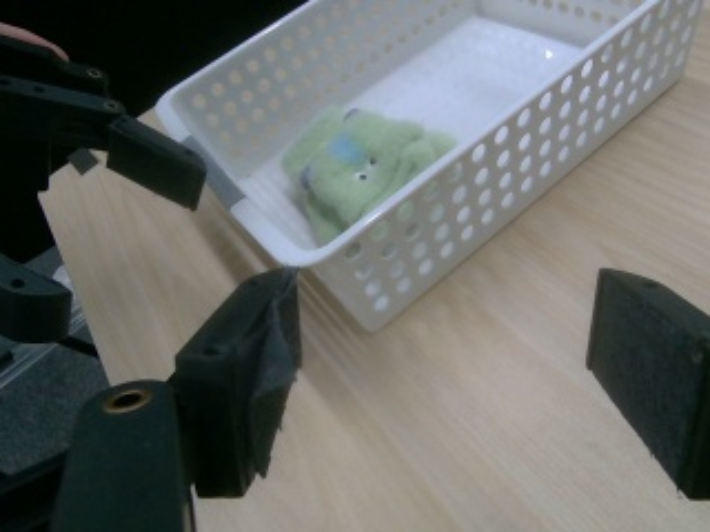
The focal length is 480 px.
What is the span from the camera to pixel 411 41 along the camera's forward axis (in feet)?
1.31

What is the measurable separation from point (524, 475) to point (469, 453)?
0.03m

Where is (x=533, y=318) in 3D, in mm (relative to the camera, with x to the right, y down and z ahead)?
(91, 27, 238)

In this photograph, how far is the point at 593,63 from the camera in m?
0.22

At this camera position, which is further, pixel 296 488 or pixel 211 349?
pixel 296 488

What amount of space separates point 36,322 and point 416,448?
0.16m

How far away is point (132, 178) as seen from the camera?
21.2 cm

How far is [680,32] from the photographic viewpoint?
0.843 ft

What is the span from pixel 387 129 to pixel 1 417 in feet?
4.44

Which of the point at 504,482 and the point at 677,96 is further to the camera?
the point at 677,96

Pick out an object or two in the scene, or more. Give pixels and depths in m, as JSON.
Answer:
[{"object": "green plush toy", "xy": [360, 167], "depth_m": 0.286}, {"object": "white perforated basket", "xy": [506, 167], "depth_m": 0.238}]

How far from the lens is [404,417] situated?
0.23 meters

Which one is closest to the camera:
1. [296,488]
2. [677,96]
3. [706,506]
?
[706,506]

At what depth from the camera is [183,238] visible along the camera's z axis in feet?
1.22

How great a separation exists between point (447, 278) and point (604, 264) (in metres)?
0.08

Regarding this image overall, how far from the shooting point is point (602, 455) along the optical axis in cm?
19.3

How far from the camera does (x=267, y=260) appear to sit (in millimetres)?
327

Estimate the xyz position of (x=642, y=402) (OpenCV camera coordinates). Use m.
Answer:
(0.050, 0.024, 0.080)
